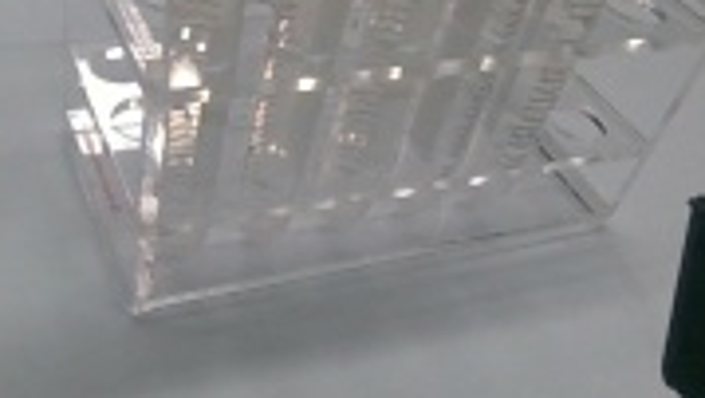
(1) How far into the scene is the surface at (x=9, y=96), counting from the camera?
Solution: I'd say 26.5 cm.
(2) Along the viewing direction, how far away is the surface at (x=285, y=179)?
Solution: The surface at (x=285, y=179) sits about 21.1 cm away.
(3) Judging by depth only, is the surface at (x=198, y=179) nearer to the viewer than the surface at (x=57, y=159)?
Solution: yes
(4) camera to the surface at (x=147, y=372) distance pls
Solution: I'd say 20.1 cm.
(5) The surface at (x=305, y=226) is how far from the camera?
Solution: 24.5 cm, roughly.
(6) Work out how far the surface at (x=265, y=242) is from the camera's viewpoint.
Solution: Maybe 24.0 cm.
